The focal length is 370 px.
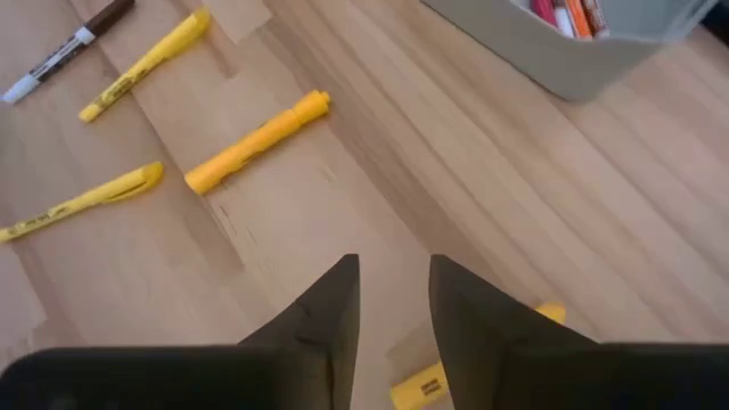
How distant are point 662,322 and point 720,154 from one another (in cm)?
12.9

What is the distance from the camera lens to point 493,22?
0.259 meters

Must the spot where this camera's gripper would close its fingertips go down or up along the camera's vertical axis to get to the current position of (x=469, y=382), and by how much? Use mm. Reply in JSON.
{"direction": "down", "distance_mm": 18}

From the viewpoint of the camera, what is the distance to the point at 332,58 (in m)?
0.297

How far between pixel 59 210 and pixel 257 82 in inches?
7.03

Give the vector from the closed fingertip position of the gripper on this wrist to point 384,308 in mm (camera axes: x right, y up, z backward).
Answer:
(5, -50, -141)

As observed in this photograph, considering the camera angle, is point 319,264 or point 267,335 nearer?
point 267,335

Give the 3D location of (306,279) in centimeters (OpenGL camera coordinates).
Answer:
(-3.8, -5.1, -25.8)

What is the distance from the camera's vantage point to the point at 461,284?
0.276 ft

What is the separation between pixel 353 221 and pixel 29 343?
248 mm

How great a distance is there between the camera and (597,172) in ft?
0.857

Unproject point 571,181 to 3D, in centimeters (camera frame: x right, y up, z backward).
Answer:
(15.0, 1.8, -26.1)

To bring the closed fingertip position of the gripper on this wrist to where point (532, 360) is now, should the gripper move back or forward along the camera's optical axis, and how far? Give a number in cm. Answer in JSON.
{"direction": "back", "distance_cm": 5.4}

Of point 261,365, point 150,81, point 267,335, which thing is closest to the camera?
point 261,365

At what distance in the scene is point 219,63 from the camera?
0.998 ft

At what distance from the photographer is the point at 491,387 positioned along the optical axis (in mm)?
67

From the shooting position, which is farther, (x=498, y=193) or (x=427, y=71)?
(x=427, y=71)

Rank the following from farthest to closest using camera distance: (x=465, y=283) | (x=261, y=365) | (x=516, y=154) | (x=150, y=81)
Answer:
(x=150, y=81), (x=516, y=154), (x=465, y=283), (x=261, y=365)

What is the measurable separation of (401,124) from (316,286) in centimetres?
22.0

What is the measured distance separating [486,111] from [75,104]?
33.5 cm

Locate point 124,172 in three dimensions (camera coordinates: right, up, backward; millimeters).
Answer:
(-186, 27, -287)

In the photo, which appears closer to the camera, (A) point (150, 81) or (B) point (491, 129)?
(B) point (491, 129)

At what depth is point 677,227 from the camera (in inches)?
9.80

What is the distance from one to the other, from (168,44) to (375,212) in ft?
0.726

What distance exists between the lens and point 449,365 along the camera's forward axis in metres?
0.087

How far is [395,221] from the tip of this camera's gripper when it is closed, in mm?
155

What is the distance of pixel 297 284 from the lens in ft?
0.846
